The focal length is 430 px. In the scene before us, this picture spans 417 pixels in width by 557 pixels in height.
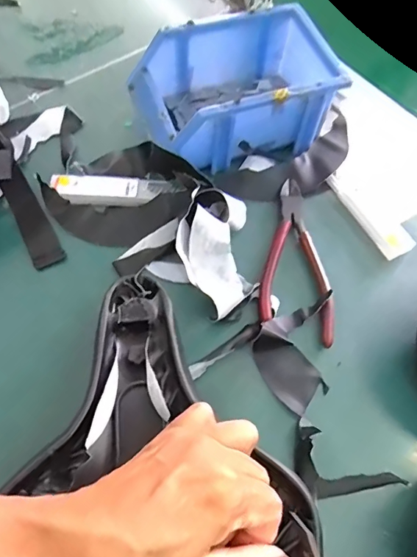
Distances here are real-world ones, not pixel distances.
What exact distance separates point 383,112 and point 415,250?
192mm

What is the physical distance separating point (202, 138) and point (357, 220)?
160 mm

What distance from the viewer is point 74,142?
0.423 metres

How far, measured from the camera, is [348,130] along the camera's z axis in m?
0.441

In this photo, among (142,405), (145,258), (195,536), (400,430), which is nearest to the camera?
(195,536)

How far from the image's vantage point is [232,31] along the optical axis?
0.421 metres

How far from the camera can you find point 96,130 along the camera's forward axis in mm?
436

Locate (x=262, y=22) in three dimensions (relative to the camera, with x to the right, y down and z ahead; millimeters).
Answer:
(54, -255, 424)

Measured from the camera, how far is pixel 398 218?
399 millimetres

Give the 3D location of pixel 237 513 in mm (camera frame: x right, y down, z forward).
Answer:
(13, 103, 187)

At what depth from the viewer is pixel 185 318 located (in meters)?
0.346

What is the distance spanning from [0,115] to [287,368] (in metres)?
0.371

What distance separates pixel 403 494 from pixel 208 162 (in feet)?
1.016

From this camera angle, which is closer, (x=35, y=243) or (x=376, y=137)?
(x=35, y=243)

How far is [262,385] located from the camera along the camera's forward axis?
0.324 metres

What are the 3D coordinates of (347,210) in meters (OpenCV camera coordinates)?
(0.132, -0.064, 0.405)

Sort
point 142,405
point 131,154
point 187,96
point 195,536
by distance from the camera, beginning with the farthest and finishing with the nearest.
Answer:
point 187,96 → point 131,154 → point 142,405 → point 195,536

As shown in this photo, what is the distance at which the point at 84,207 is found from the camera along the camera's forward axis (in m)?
0.389

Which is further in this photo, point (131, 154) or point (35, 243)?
point (131, 154)

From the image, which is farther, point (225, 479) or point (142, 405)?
point (142, 405)

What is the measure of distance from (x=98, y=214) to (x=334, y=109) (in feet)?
0.907

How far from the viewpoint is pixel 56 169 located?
406mm

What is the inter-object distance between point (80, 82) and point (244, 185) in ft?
0.756
